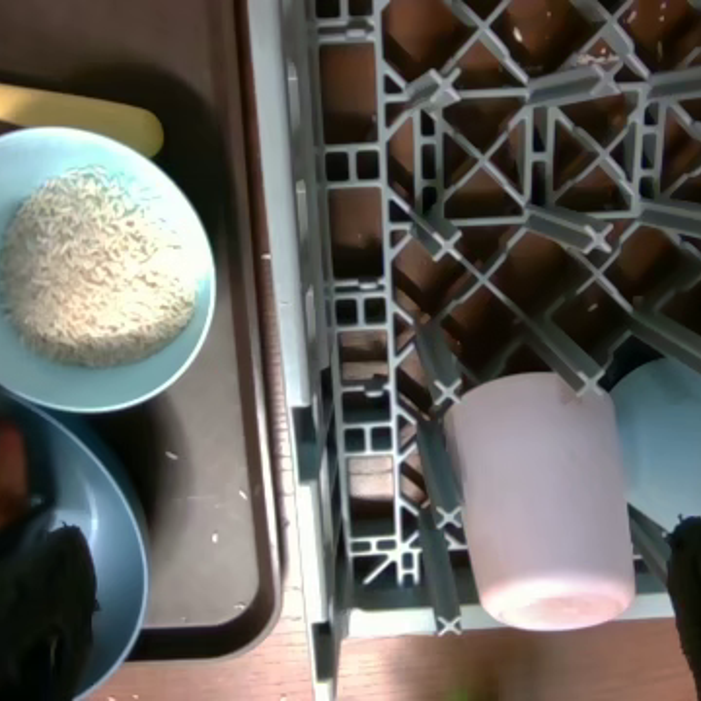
Horizontally, the bowl at (26,156) is offset from the gripper to the left.
The camera depth at the bowl at (26,156) is 10 inches.
